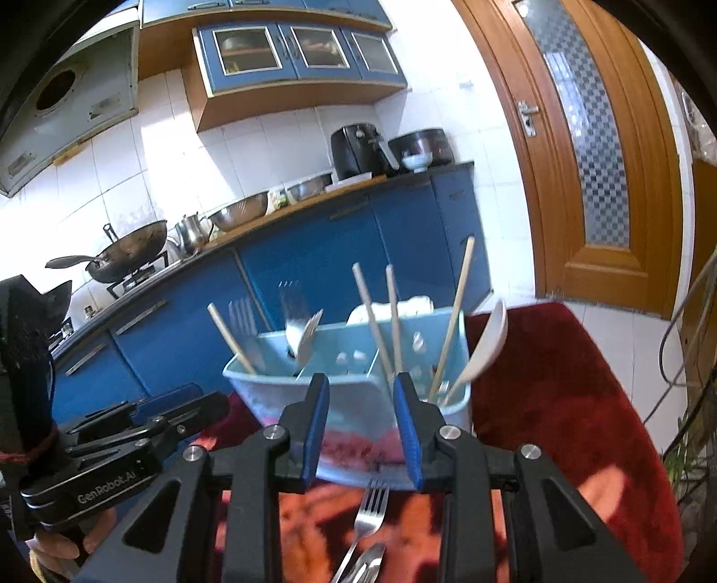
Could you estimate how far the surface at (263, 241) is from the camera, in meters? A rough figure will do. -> 0.67
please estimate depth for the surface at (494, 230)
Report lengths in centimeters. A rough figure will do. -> 137
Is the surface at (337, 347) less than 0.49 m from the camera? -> yes
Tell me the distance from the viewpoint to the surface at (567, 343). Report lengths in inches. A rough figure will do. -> 11
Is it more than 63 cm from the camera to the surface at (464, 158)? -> yes
